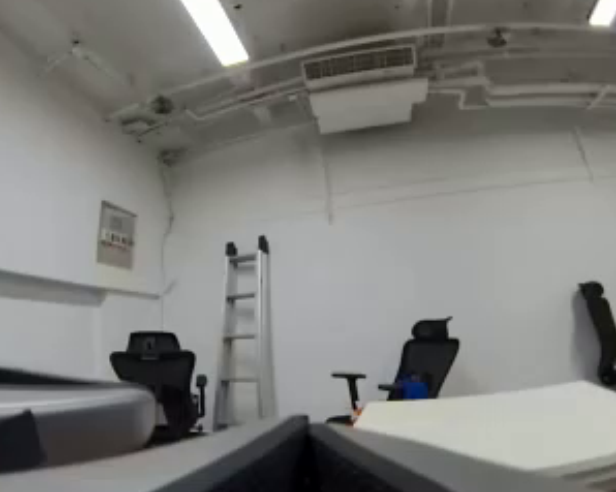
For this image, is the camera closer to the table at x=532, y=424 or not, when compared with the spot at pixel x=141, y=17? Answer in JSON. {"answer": true}
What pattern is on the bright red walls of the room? The walls are plain white, not red.
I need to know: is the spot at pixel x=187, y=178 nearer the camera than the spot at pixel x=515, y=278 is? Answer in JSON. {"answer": false}
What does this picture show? A low, wide-angle view of a white-walled room with office chairs, a ladder leaning by the wall, and pipes and lights on the ceiling.
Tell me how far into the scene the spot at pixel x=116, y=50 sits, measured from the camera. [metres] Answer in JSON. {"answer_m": 2.02}
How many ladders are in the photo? One
